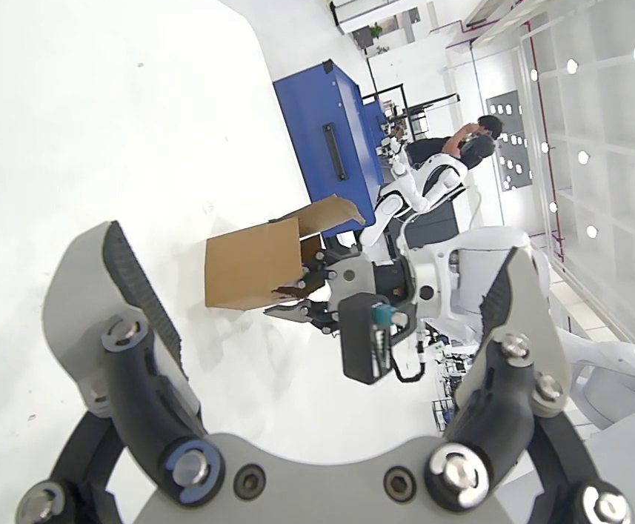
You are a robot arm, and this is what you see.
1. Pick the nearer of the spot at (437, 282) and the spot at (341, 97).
spot at (437, 282)
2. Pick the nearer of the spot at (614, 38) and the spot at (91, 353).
spot at (91, 353)
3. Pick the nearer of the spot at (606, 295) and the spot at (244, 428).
spot at (244, 428)
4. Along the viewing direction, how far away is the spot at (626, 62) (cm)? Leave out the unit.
466.2
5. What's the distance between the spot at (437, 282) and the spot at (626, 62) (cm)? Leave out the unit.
682.8
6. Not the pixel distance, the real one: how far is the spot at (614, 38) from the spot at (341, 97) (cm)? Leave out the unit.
663.3
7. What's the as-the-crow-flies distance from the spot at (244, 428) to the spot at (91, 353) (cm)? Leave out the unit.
35.7
